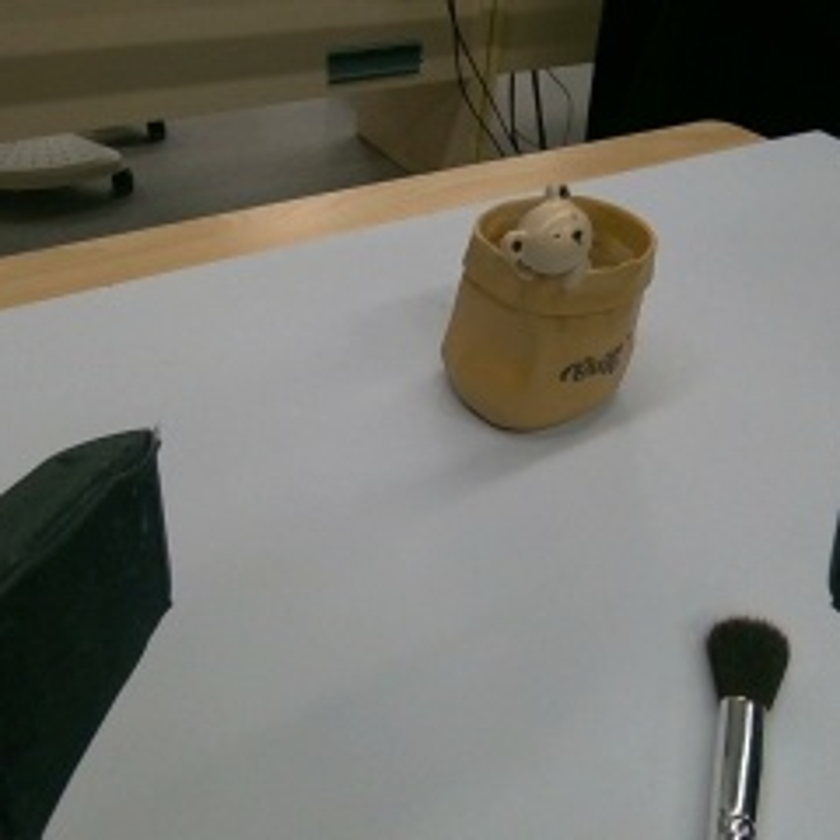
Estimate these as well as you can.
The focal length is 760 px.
To fit around the tan bear-faced cup near <540, 334>, the fingers should spread 7.7 cm.
Along the camera's viewing axis, the tan bear-faced cup near <540, 334> is 29.8 cm out.
The depth of the black makeup brush near <747, 642> is 24.0 cm.
